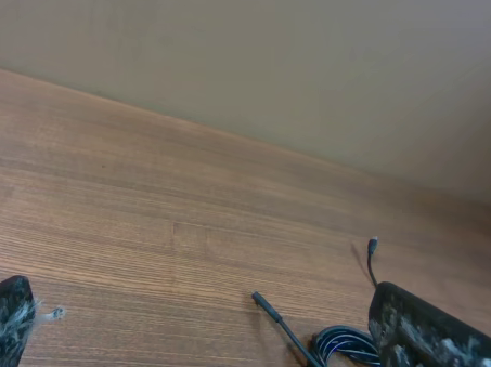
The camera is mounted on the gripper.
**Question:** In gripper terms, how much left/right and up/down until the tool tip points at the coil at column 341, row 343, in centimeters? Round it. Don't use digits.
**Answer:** Twelve centimetres to the right, then twenty centimetres down

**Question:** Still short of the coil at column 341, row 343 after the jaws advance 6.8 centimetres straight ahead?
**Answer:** Yes

